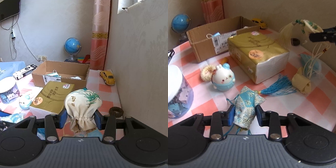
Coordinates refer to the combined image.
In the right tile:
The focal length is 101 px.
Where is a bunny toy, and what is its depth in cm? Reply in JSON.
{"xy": [224, 77], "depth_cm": 18.2}
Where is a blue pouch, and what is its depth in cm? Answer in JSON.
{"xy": [245, 109], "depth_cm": 13.1}
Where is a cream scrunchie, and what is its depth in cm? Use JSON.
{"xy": [207, 73], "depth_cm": 22.9}
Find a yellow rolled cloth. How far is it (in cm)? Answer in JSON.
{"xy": [302, 81], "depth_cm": 19.0}
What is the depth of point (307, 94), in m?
0.20
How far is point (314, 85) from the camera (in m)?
0.21
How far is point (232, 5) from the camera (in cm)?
56.6
